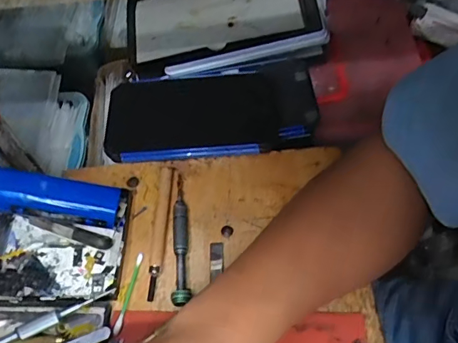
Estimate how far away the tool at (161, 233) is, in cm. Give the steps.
Edges: (168, 166), (150, 302)
True size parallel to the image plane ≈ 12.6 cm
Size in pixels = √((168 − 150)² + (302 − 166)²) = 137 px
Focal length ≈ 470 px
Distance from the camera = focal length × true size ÷ size in pixels = 470 × 12.6 ÷ 137 = 43.2 cm
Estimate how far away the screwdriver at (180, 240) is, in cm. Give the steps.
Edges: (180, 174), (178, 306)
True size parallel to the image plane ≈ 11.9 cm
Size in pixels = √((180 − 178)² + (306 − 174)²) = 132 px
Distance from the camera = focal length × true size ÷ size in pixels = 470 × 11.9 ÷ 132 = 42.4 cm
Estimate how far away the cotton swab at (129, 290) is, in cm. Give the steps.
Edges: (143, 253), (114, 335)
True size parallel to the image plane ≈ 7.4 cm
Size in pixels = √((143 − 114)² + (335 − 253)²) = 87 px
Distance from the camera = focal length × true size ÷ size in pixels = 470 × 7.4 ÷ 87 = 40.0 cm
